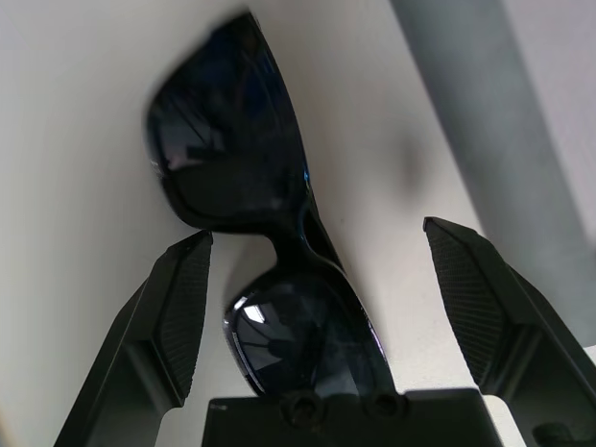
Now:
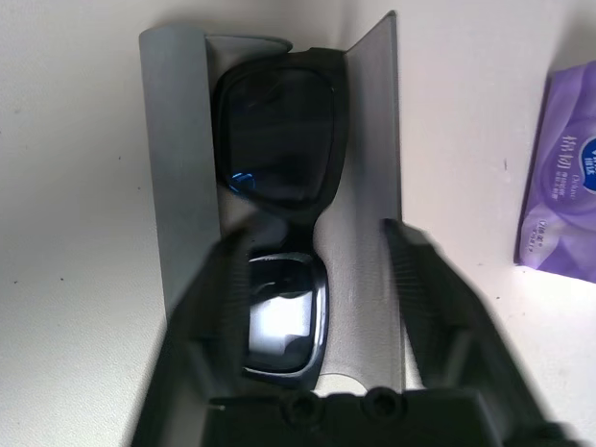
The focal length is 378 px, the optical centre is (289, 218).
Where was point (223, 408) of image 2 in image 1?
on the gripper
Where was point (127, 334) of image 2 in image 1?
[423, 278]
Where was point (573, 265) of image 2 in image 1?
out of view
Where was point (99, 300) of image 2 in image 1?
[389, 251]
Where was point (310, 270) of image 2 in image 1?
moved
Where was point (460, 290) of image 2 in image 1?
on the gripper
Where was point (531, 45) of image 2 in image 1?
out of view
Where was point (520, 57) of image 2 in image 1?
out of view
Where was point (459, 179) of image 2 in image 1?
out of view
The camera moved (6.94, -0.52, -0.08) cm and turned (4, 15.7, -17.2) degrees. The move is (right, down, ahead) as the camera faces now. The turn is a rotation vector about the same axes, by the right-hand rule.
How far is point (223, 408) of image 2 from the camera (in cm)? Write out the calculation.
Same point in image 1: it moves with the camera, so can't triangulate
Estimated depth ~ 6.2 cm
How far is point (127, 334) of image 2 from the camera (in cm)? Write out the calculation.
Same point in image 1: (423, 278)
Lens distortion: small
Corrected for the turn = (423, 278) rotated by (-4, -15.7, 17.2) degrees = (291, 322)
Disparity in x = 291 - 127 = 164 px
Pixels from centre = 291 - 289 = 2 px
Depth = (focal length * move right - pixels from centre * move ahead) / disparity = (378 * 6.94 - 2 * (-0.08)) / 164 = (2623.32 - (-0.16)) / 164 = 2623.48 / 164 = 16.0 cm
